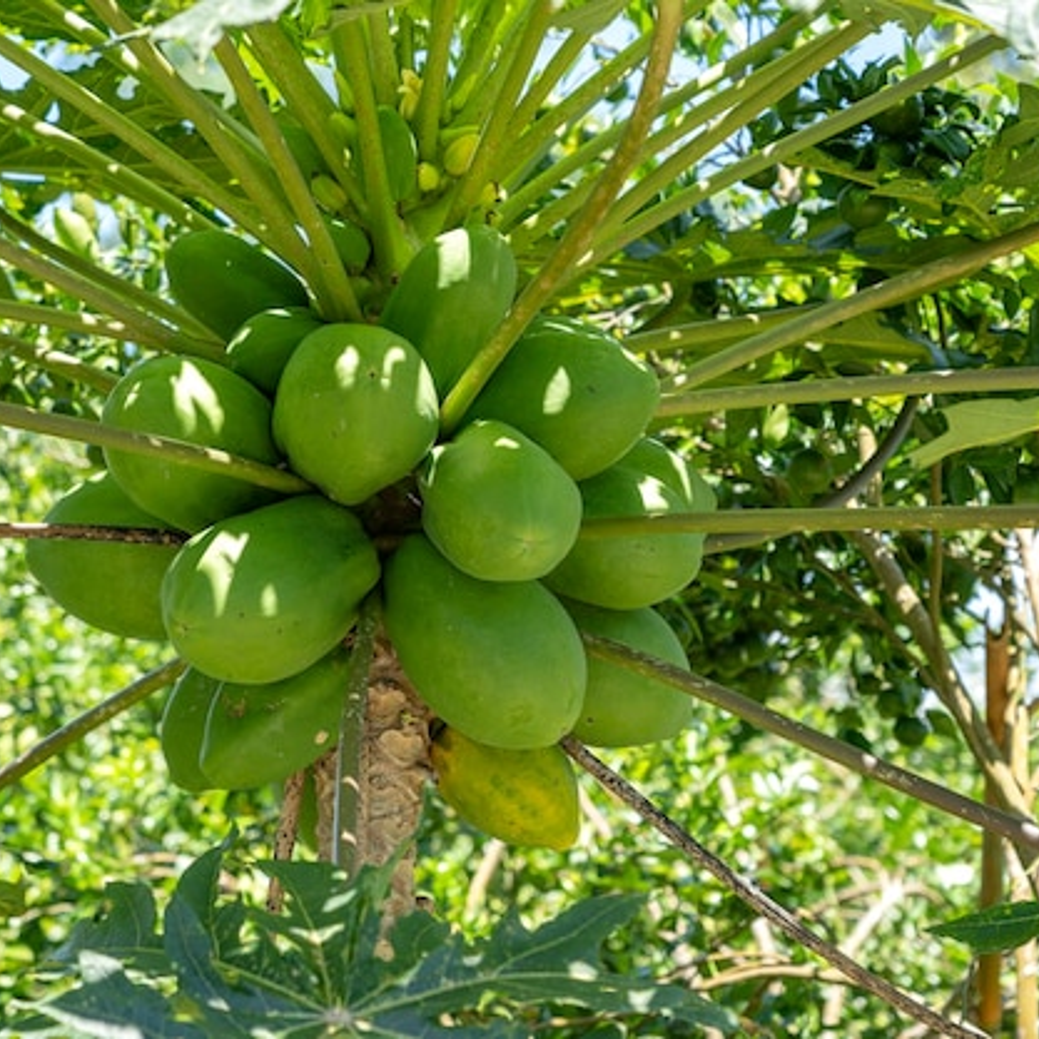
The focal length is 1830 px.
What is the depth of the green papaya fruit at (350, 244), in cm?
201.0
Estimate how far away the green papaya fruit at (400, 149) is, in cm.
199.4
